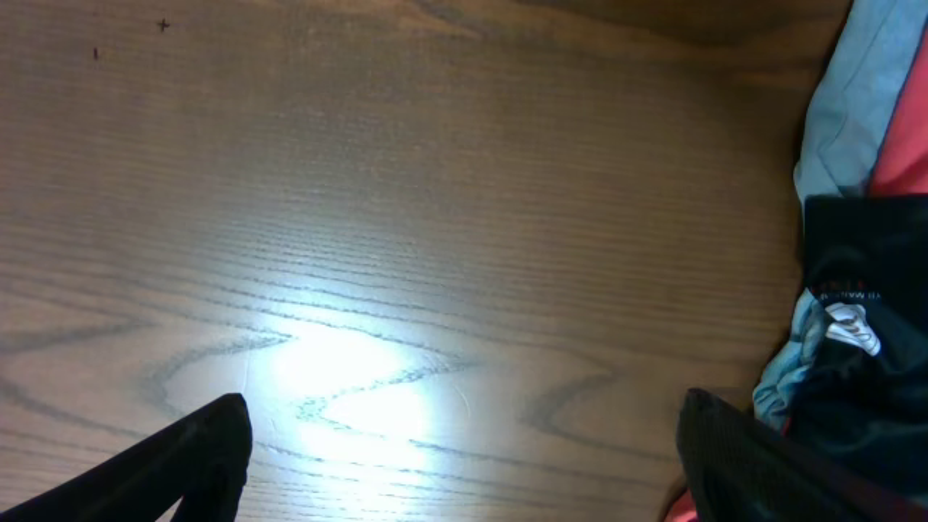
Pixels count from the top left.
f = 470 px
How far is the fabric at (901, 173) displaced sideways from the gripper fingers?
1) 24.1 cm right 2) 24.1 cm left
1)
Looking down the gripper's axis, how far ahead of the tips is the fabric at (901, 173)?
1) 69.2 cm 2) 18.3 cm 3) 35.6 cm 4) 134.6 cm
2)
